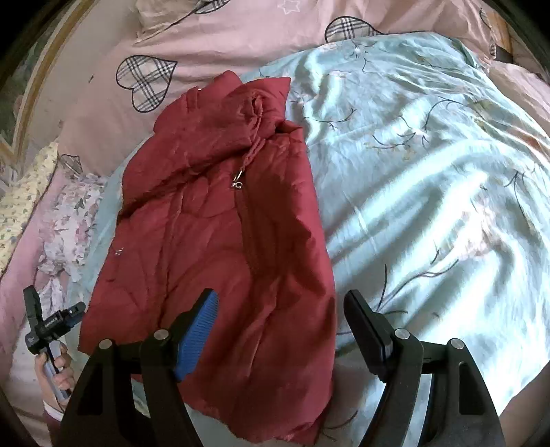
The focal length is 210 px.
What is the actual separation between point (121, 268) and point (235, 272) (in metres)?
0.308

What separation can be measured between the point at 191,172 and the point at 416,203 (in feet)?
1.095

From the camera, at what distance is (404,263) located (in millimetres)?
135

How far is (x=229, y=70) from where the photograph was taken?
0.441 meters

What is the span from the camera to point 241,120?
11.64 inches

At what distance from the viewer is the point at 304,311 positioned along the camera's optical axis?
113 millimetres

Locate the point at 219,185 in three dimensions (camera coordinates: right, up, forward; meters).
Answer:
(-0.085, 0.071, 0.288)

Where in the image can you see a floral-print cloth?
[65, 223]

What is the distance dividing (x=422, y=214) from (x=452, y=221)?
0.030 m

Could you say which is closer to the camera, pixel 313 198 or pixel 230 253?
pixel 313 198

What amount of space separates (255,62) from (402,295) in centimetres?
61.2

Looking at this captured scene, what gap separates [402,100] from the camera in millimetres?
239

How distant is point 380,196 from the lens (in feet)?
0.589

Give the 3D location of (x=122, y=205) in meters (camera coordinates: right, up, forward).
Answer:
(-0.377, 0.072, 0.407)

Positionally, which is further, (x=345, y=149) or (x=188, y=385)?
(x=345, y=149)

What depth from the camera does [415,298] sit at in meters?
0.121

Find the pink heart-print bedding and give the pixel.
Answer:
(240, 37)

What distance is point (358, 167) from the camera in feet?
0.734

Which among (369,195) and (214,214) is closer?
(369,195)
